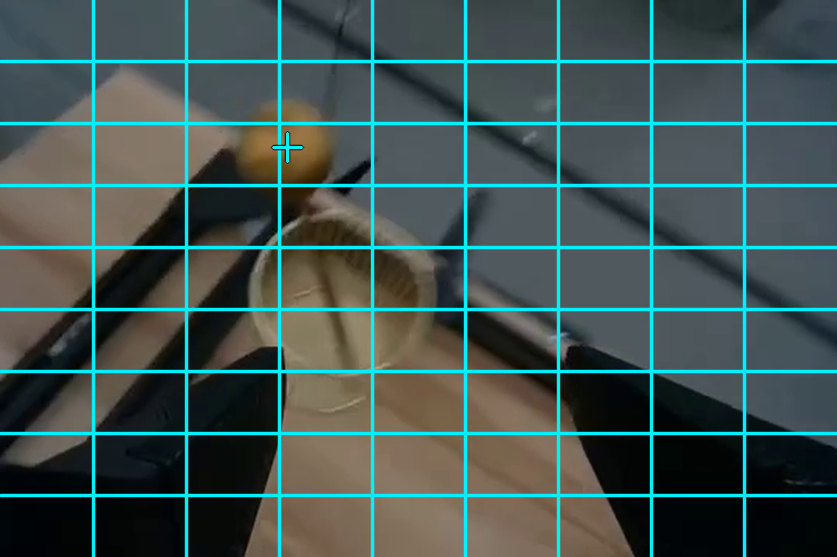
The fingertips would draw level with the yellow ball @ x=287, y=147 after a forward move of 117 millimeters.
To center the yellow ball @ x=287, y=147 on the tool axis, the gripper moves 52 millimeters to the left and 37 millimeters up.
